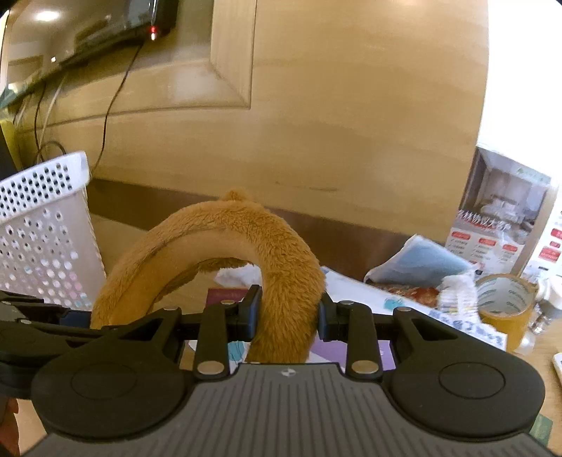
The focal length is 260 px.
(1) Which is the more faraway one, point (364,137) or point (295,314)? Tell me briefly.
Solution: Point (364,137) lies farther out.
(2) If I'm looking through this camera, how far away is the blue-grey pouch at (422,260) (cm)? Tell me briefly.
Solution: I'd estimate 24.3 centimeters.
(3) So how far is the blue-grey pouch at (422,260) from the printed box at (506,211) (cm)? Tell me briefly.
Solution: ~17.0 centimeters
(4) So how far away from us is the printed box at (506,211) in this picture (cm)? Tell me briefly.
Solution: I'd say 26.3 centimeters.
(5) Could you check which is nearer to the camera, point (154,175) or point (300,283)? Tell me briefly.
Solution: That would be point (300,283).
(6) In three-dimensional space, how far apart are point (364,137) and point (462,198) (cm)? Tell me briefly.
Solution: ~15.7 centimeters
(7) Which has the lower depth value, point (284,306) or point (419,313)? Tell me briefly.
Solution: It looks like point (419,313) is nearer.
